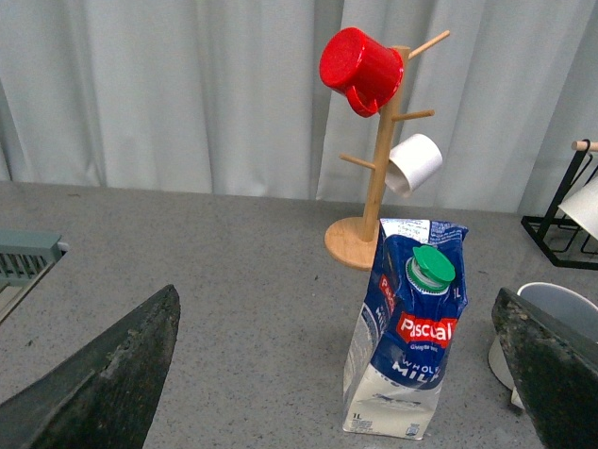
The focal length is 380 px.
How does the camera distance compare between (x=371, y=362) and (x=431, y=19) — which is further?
(x=431, y=19)

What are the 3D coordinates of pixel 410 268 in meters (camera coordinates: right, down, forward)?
(0.076, 0.030, 0.256)

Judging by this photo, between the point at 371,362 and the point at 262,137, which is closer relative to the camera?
the point at 371,362

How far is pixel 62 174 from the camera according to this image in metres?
0.701

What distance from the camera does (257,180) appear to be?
69.5 cm

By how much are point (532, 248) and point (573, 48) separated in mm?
307

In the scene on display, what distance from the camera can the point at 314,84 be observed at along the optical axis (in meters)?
0.604

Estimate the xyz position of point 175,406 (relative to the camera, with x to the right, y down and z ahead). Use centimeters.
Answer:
(-11.8, 17.4, 35.5)

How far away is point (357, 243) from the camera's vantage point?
1.898 ft

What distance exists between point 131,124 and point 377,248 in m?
0.527

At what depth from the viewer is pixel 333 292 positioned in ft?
1.641

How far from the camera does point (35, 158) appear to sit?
684 mm

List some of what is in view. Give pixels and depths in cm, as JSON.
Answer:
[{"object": "milk", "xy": [402, 329], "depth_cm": 25.0}, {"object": "red cup", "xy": [360, 57], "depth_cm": 38.6}]

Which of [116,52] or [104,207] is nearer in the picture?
[116,52]

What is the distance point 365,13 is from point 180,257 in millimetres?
440

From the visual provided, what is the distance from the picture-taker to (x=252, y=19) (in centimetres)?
55.2

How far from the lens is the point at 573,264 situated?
1.889 feet

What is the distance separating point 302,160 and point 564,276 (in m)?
0.449
